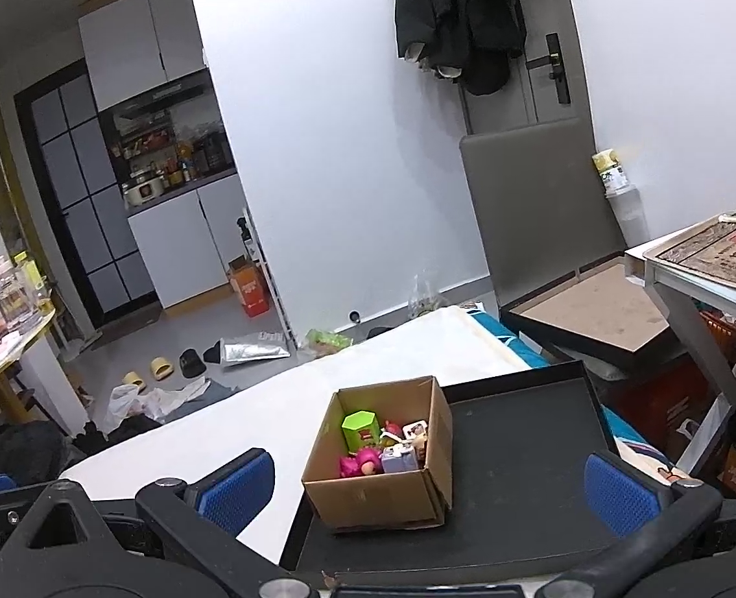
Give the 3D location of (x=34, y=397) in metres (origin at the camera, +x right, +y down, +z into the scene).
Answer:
(-1.482, 0.383, 1.723)

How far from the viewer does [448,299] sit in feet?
6.958

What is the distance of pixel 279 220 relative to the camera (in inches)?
73.25

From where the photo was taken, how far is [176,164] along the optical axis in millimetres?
3101

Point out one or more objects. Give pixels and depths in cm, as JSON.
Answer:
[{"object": "box", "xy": [379, 489], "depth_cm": 51.6}]

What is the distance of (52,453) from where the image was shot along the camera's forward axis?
3.054 ft

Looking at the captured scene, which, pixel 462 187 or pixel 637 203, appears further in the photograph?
pixel 462 187

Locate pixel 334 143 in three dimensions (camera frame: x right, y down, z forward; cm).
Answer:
(-13.9, -60.2, 180.5)

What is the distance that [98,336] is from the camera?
323.9 centimetres

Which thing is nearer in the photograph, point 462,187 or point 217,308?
point 462,187

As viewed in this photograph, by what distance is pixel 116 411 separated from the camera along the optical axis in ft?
5.627

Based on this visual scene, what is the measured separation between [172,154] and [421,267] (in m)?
2.156

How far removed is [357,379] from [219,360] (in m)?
1.471

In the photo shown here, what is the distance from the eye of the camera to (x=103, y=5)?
95.30 inches

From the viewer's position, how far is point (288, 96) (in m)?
1.696

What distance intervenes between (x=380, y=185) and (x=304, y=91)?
1.602 ft

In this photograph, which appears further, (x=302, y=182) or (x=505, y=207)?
(x=302, y=182)

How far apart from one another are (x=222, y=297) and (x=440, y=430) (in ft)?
8.898
